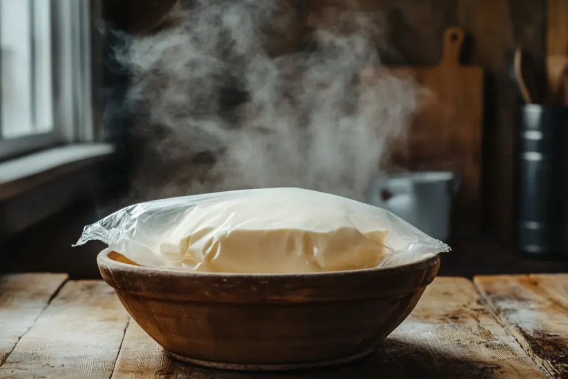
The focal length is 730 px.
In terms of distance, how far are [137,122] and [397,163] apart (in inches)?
37.6

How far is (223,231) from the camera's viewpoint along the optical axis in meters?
0.65

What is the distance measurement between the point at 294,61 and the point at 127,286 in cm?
211

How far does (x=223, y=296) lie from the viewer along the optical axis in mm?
599

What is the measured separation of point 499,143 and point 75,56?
5.03ft

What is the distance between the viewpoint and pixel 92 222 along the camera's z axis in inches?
80.9

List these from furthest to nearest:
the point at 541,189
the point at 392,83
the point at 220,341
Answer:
the point at 392,83
the point at 541,189
the point at 220,341

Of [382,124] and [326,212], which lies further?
[382,124]

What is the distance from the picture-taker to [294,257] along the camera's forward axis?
0.64 metres

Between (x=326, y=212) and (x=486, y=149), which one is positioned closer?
(x=326, y=212)

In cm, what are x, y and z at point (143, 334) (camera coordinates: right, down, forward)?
(-15, 16, 78)

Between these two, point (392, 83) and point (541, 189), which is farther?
point (392, 83)

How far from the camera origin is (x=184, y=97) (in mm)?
2645

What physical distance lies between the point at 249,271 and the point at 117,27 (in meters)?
2.16

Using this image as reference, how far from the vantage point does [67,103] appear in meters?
2.45

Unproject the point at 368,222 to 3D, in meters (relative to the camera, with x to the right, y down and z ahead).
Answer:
(0.08, 0.03, 0.69)

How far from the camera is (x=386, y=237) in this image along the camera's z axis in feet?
2.27

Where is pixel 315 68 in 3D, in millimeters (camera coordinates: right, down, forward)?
(117, -444, 2679)

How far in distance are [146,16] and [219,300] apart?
2.19 metres

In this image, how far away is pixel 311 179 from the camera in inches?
104

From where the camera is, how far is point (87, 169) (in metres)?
2.39

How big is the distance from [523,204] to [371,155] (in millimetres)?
569

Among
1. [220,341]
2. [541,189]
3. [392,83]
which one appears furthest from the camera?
[392,83]
